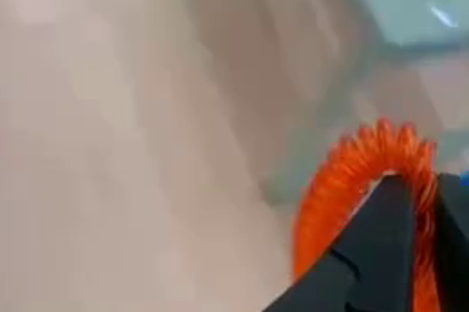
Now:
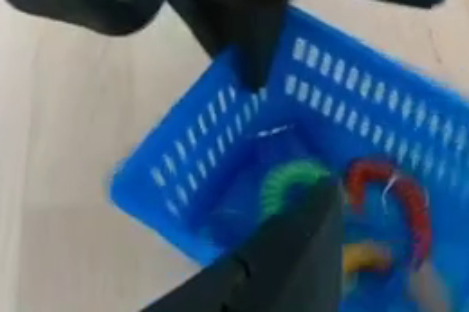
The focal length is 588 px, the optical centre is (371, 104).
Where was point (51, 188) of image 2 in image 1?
out of view
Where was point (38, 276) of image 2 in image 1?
out of view
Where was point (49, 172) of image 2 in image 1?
out of view
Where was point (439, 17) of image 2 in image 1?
[111, 127]
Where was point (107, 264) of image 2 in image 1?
out of view
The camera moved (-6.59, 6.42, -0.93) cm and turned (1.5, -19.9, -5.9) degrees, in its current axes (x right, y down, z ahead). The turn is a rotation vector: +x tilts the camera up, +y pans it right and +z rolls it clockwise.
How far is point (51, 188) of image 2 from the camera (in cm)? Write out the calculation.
Same point in image 1: out of view, so can't triangulate
Depth ~ 26.1 cm
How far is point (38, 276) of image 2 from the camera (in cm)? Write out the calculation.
Same point in image 1: out of view, so can't triangulate
Depth ~ 24.2 cm
